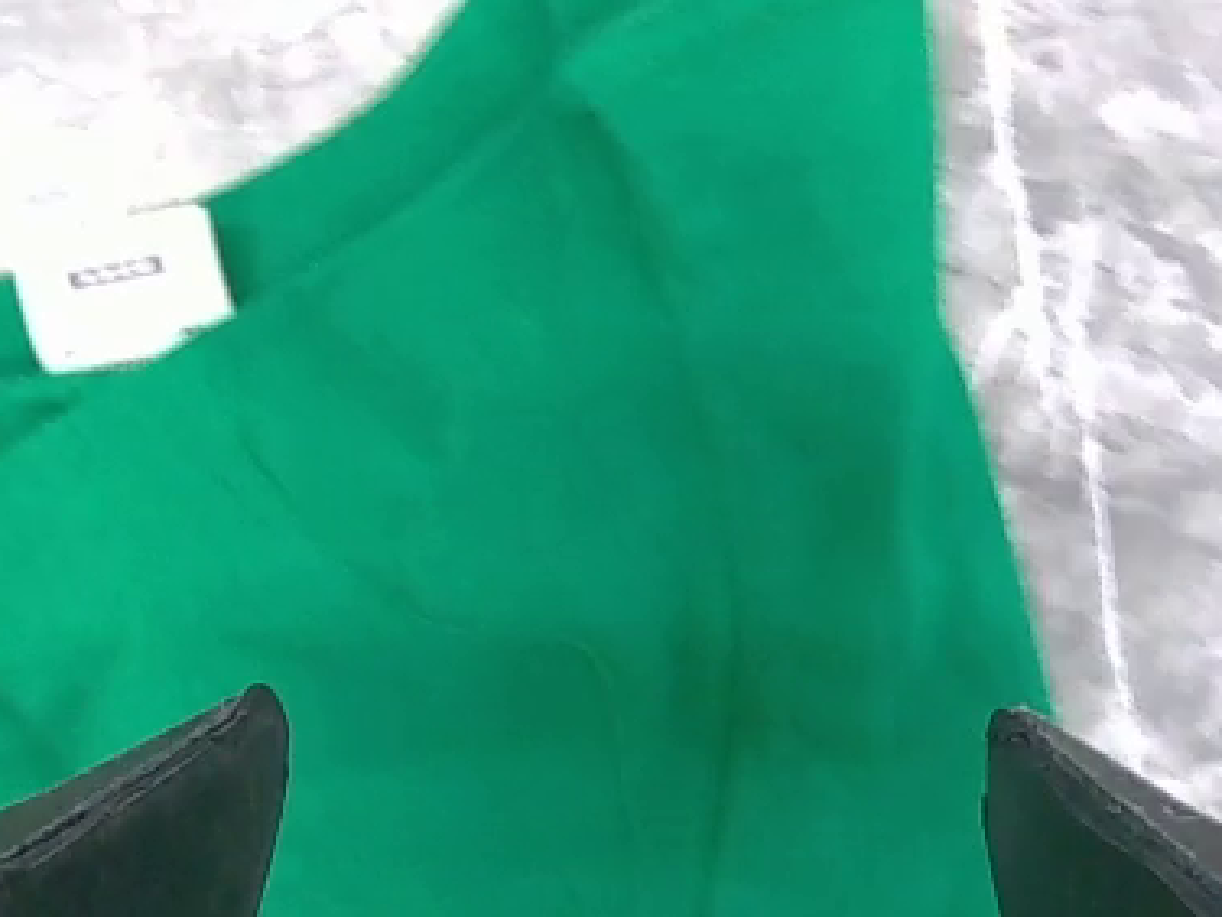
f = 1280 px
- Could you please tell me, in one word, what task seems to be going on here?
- Folding
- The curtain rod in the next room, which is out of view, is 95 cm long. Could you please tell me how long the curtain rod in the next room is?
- The curtain rod in the next room is 95 cm long.
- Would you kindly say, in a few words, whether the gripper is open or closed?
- It is open
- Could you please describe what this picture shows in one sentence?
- A green garment with a white label at its neckline lies on a grey and white marbled surface, with two dark gripper fingers at the lower corners of the view.
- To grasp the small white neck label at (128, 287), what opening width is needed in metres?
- about 0.033 meters
